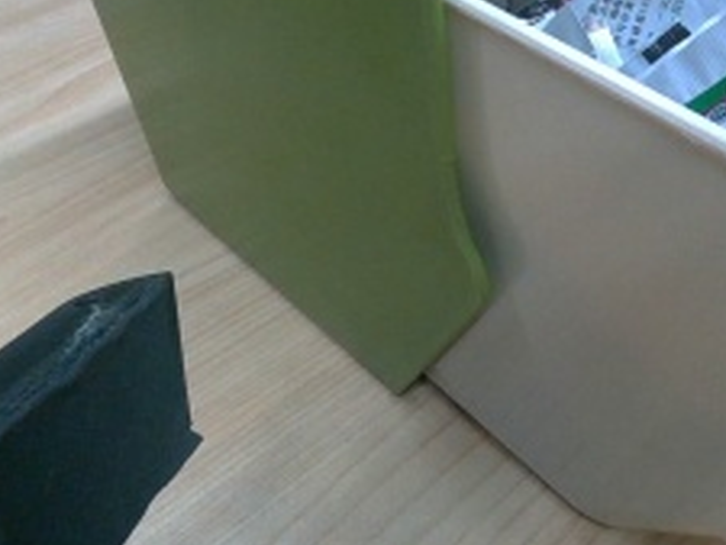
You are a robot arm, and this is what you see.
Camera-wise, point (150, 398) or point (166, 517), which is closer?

Point (150, 398).

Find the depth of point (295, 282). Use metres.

0.199 meters.

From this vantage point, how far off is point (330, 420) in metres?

0.186 meters.

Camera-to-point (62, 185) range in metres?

0.263 meters.

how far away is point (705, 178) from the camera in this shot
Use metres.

0.071 meters.

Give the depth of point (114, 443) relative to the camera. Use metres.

0.077 meters.

